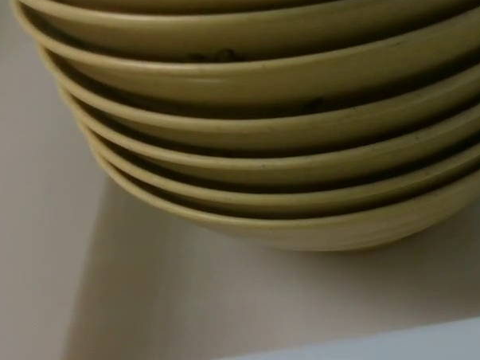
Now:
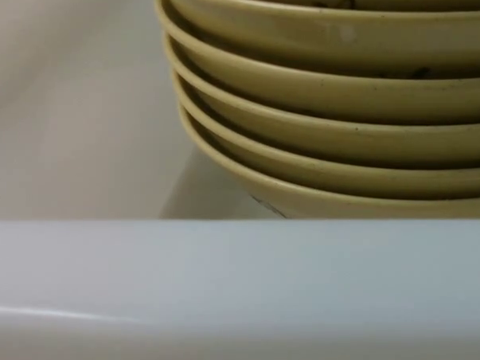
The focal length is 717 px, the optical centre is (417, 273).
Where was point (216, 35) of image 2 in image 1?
[103, 85]
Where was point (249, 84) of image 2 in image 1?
[148, 129]
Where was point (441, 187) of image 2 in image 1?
[358, 200]
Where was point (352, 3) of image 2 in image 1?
[231, 55]
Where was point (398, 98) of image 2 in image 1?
[297, 132]
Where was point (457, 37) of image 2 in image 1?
[342, 71]
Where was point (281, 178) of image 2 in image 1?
[201, 208]
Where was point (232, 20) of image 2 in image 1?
[114, 77]
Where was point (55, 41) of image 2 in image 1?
out of view
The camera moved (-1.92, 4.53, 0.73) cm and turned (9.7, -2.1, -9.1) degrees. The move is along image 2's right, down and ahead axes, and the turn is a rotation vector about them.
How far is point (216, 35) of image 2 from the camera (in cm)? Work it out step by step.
Match in image 1: (103, 85)
Lens distortion: small
With the camera's turn undone = (103, 85) rotated by (-9.7, 2.1, 9.1) degrees = (166, 169)
Shift in y = 169 − 35 = 134 px
Pixels from centre = 169 − 273 = -104 px
Depth = (focal length × move down − pixels from centre × move ahead) / shift = (717 × 4.53 − (-104) × 0.73) / 134 = (3248.01 − (-75.92)) / 134 = 3323.93 / 134 = 24.8 cm
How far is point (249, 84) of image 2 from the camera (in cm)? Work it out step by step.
Match in image 1: (148, 129)
Lens distortion: small
With the camera's turn undone = (148, 129) rotated by (-9.7, 2.1, 9.1) degrees = (199, 216)
Shift in y = 216 − 84 = 132 px
Pixels from centre = 216 − 273 = -57 px
Depth = (focal length × move down − pixels from centre × move ahead) / shift = (717 × 4.53 − (-57) × 0.73) / 132 = (3248.01 − (-41.61)) / 132 = 3289.62 / 132 = 24.9 cm
